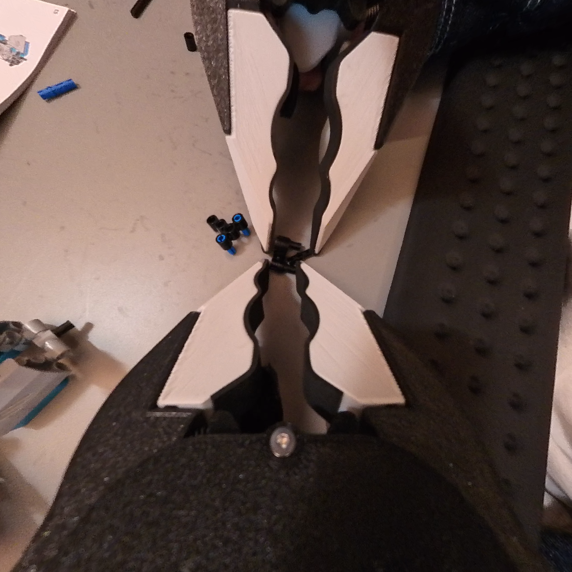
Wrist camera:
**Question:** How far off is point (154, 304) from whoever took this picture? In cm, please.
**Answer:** 15 cm

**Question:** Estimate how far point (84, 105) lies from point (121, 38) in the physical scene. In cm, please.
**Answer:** 7 cm

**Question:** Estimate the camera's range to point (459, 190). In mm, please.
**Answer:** 157 mm

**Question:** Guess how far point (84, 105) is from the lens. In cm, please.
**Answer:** 17 cm

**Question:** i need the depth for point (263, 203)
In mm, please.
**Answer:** 128 mm

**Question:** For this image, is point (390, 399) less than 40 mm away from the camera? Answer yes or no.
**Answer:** no

